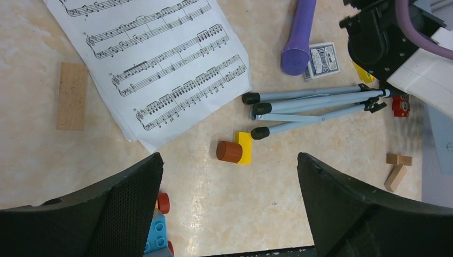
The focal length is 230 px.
Q: Suppose someone nudged the sheet-music page at pixel column 161, row 50 closer to the gripper. In the camera's view, would it shift left or right?
A: right
Q: Scanning the image like a line of Arabic text, which would you come to first, the purple toy microphone at pixel column 296, row 50 or the sheet-music page at pixel column 161, row 50?
A: the purple toy microphone
